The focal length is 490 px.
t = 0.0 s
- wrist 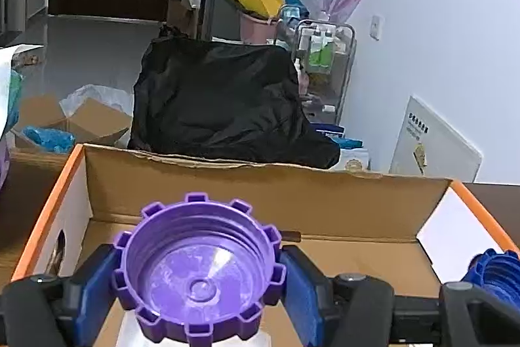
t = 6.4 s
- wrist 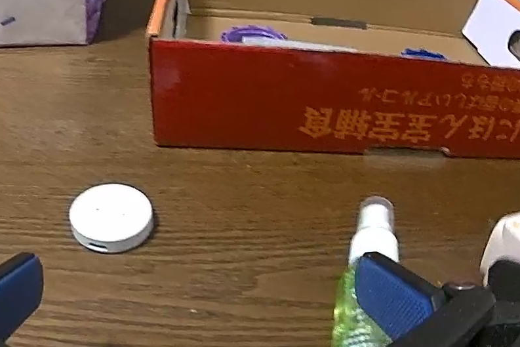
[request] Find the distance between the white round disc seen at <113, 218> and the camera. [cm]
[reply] 23.5
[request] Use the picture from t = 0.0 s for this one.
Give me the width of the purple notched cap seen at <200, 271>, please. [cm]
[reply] 4.9
